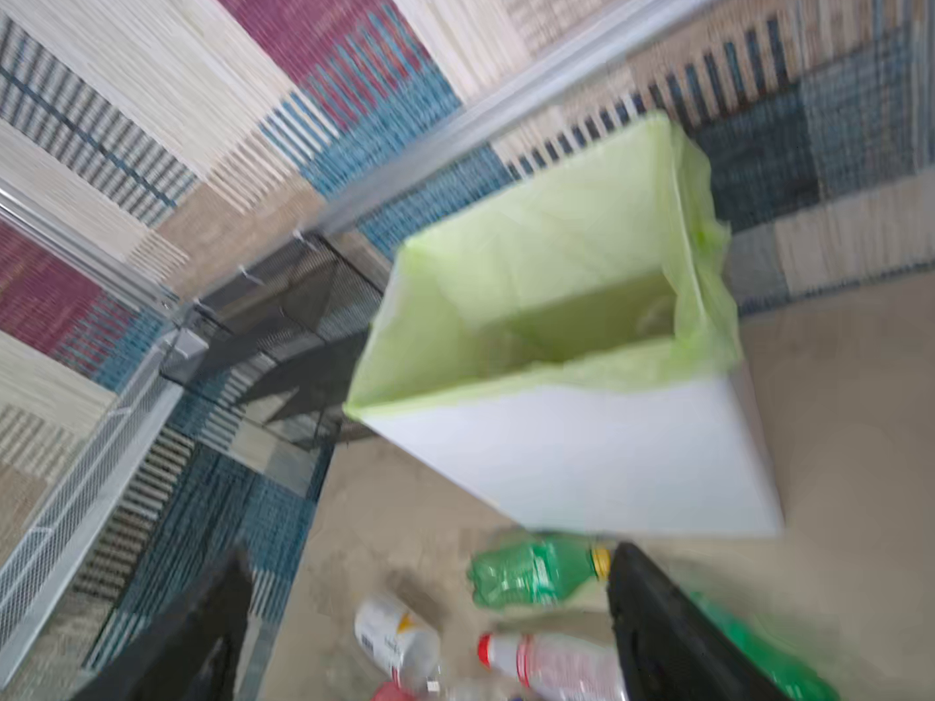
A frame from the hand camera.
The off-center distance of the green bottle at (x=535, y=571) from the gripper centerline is 12 centimeters right.
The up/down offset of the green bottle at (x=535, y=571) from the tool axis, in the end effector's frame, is 35 centimeters down.
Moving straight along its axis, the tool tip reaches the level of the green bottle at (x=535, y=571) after 26 centimeters.
